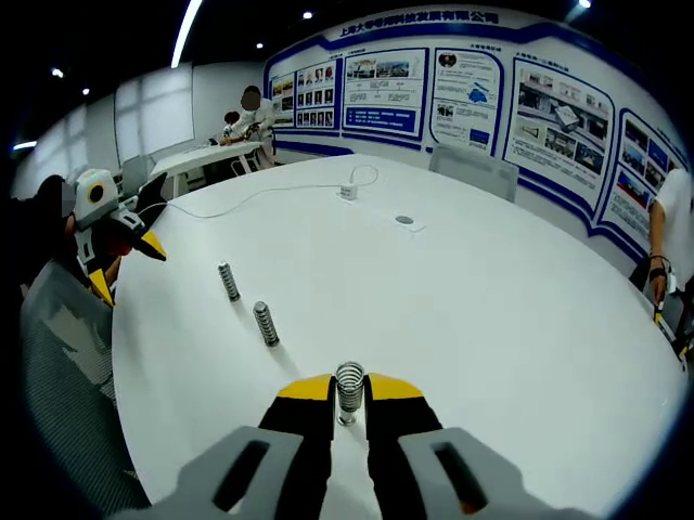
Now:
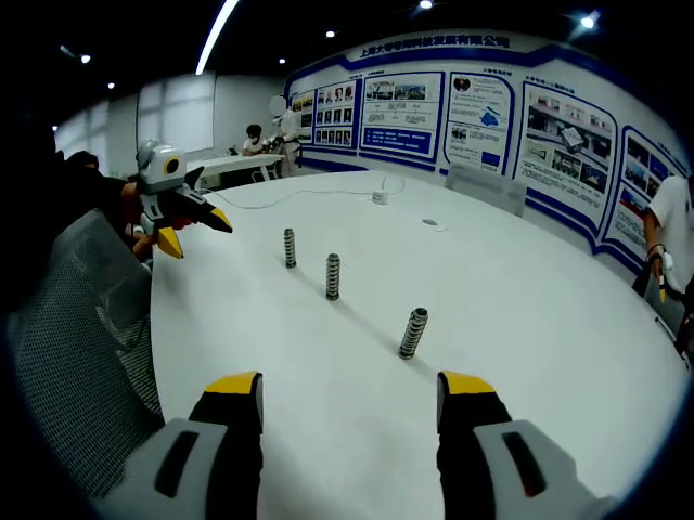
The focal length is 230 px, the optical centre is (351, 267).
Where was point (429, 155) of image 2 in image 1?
[415, 133]
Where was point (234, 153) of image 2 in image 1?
[214, 143]
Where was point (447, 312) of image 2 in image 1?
[406, 356]
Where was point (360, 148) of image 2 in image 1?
[343, 129]
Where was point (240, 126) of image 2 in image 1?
[219, 114]
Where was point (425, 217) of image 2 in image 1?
[400, 213]
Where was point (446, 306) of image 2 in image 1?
[406, 346]
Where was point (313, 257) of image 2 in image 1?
[259, 283]
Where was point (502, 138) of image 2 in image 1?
[491, 115]
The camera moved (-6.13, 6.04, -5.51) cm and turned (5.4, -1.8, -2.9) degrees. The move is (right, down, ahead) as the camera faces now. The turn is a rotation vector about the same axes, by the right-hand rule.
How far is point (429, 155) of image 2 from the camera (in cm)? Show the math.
Match in image 1: (415, 133)
Lens distortion: too large to triangulate
Depth ≈ 212.3 cm
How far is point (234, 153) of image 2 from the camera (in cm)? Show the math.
Match in image 1: (214, 143)
Lens distortion: too large to triangulate
Depth ≈ 280.9 cm
